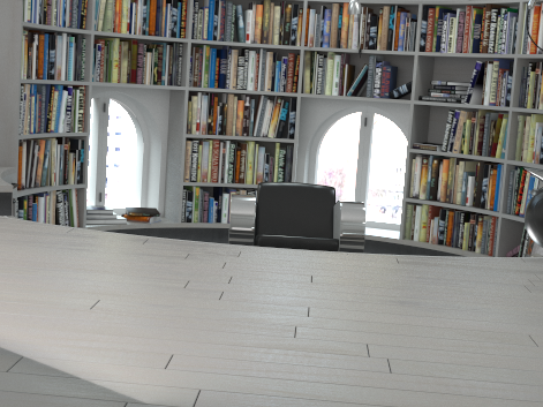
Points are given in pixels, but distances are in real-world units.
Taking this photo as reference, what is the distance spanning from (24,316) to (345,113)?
6317 millimetres

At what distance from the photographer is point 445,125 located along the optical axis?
8322 mm

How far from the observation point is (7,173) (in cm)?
659

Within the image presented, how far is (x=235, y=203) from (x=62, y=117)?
189 centimetres

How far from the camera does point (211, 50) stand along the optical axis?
8.33m

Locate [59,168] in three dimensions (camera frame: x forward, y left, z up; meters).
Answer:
(7.49, 1.57, 0.26)

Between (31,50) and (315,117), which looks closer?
(31,50)

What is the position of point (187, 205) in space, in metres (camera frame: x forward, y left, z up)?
(8.37, 0.69, -0.02)

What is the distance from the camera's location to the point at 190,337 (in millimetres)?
2641

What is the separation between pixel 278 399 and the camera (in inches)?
85.6

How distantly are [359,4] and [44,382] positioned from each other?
621cm

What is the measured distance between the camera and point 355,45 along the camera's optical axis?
27.3ft

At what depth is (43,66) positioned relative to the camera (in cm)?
717

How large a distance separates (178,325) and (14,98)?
438 cm

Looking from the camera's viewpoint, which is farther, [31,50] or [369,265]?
[31,50]

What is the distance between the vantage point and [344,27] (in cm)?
831

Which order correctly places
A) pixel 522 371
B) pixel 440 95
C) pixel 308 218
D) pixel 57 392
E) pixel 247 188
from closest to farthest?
pixel 57 392 → pixel 522 371 → pixel 308 218 → pixel 440 95 → pixel 247 188

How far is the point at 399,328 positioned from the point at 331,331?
8.7 inches

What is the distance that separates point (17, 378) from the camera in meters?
2.18

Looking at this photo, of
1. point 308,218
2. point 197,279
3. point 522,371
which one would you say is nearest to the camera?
point 522,371

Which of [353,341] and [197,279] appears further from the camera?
[197,279]

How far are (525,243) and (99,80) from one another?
11.0 ft

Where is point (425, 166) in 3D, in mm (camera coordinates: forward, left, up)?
(8116, -1208, 289)
